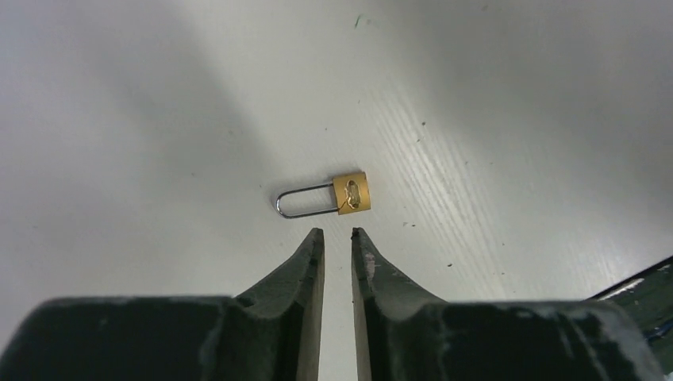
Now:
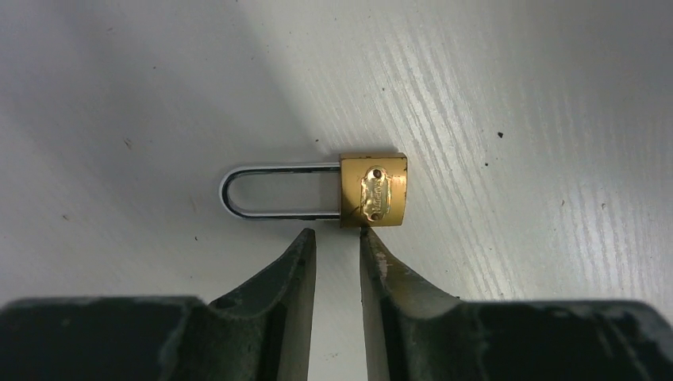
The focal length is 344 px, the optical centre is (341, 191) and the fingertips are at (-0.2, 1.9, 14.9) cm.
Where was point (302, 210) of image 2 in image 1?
[318, 208]
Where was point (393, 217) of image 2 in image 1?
[364, 204]
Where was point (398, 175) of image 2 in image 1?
[362, 182]
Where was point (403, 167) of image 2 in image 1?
[364, 177]
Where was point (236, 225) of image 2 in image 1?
[283, 223]
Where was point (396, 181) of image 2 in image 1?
[362, 185]
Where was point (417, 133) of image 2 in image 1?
[370, 159]
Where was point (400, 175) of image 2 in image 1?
[363, 181]
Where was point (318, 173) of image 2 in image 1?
[323, 187]
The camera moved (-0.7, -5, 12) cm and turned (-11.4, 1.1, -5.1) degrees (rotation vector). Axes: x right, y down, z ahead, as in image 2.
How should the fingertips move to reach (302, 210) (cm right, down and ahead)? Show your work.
Match in image 1: (318, 208)
Lens distortion: small
Without the rotation = (318, 208) rotated by (11.4, -1.1, 5.1) degrees = (313, 137)
Shift in y = 137 - 210 = -73 px
Pixels from centre = 137 - 191 = -54 px
Depth = (focal length × move down - pixels from centre × move ahead) / shift = (344 × (-5) - (-54) × 12) / (-73) = (-1720 - (-648)) / (-73) = -1072 / (-73) = 14.7 cm
Right of the camera = (x - centre x) × depth / focal length = (302 - 341) × 14.7 / 344 = -1.7 cm
Down from the camera = (y - centre y) × depth / focal length = (210 - 191) × 14.7 / 344 = 0.8 cm
Offset = (right, down, depth) - fingertips = (-1.7, 0.8, 14.7) - (-0.2, 1.9, 14.9) = (-1.5, -1.1, -0.2) cm
If I closed now, would that point be between the fingertips? maybe
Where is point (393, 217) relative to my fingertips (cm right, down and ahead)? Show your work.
Match in image 1: (364, 204)
Lens distortion: small
Without the rotation = (364, 204) rotated by (11.4, -1.1, 5.1) degrees = (359, 137)
Shift in y = 137 - 217 = -80 px
Pixels from centre = 137 - 191 = -54 px
Depth = (focal length × move down - pixels from centre × move ahead) / shift = (344 × (-5) - (-54) × 12) / (-80) = (-1720 - (-648)) / (-80) = -1072 / (-80) = 13.4 cm
Right of the camera = (x - centre x) × depth / focal length = (393 - 341) × 13.4 / 344 = 2.0 cm
Down from the camera = (y - centre y) × depth / focal length = (217 - 191) × 13.4 / 344 = 1.0 cm
Offset = (right, down, depth) - fingertips = (2.0, 1.0, 13.4) - (-0.2, 1.9, 14.9) = (2.2, -0.9, -1.5) cm
If I closed now, would that point be between the fingertips? maybe
